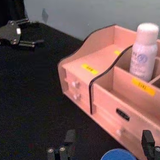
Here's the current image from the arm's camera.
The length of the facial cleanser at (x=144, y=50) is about 10 cm.
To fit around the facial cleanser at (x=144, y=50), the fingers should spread 4 cm.
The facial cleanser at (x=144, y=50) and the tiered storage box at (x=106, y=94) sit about 10 cm from each other.
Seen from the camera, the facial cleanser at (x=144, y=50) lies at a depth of 28 cm.
